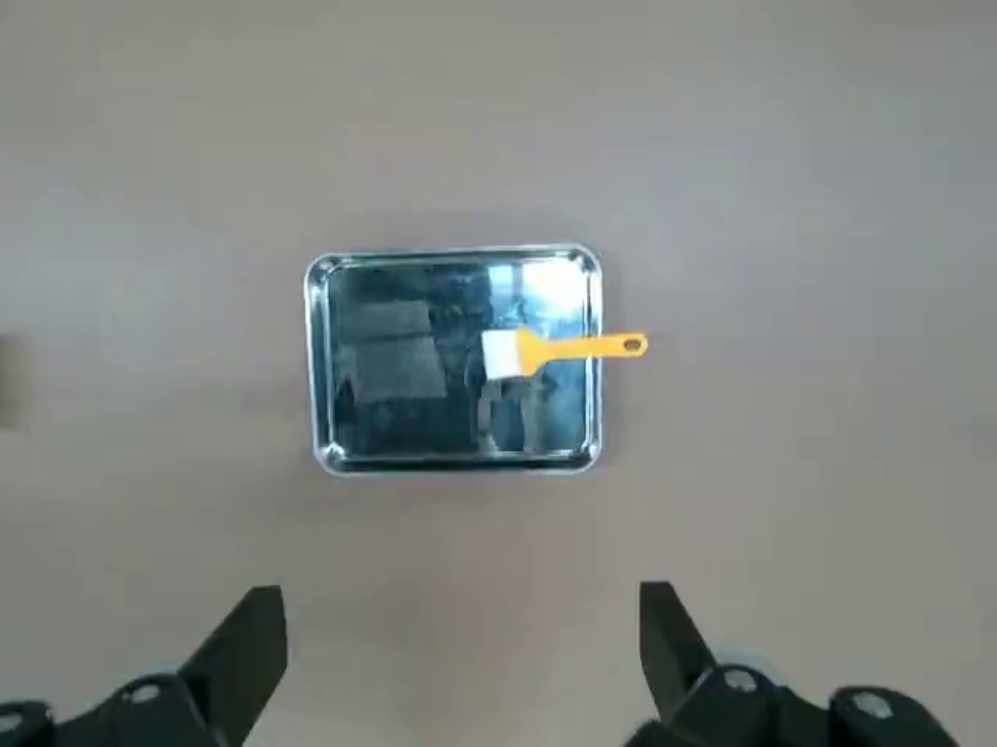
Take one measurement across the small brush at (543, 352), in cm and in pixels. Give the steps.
True size ~ 14.7 cm
Endpoints: (484, 355), (647, 347)
Apparent size = sqrt((647 - 484)**2 + (355 - 347)**2) = 163 px
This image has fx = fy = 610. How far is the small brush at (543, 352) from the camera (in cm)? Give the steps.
Distance = focal length * true size / apparent size = 610 * 14.7 / 163 = 55.0 cm
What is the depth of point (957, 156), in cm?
51.6
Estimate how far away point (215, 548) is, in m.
0.60
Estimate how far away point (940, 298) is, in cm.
53.1
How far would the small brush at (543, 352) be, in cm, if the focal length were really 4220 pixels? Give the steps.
Distance = focal length * true size / apparent size = 4220 * 14.7 / 163 = 380.6 cm
